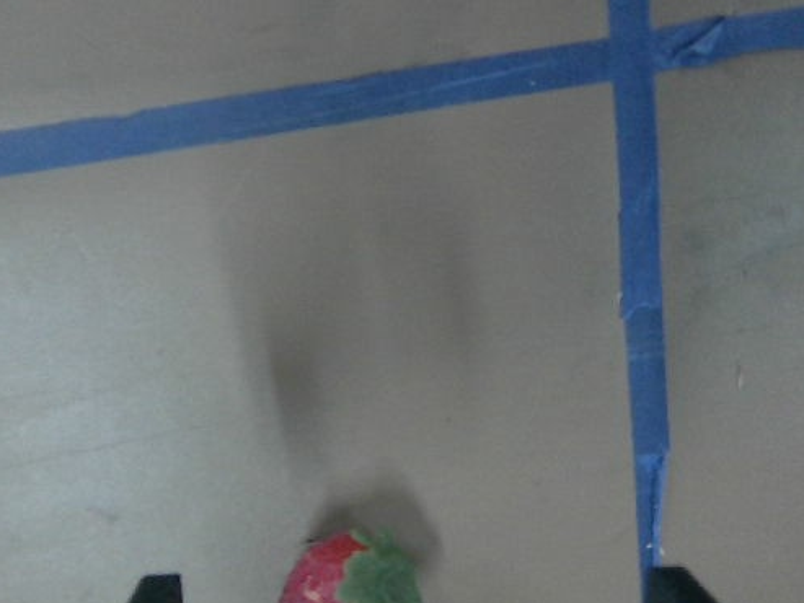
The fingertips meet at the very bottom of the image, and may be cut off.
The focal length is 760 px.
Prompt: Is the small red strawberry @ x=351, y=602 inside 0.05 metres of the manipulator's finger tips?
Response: Yes

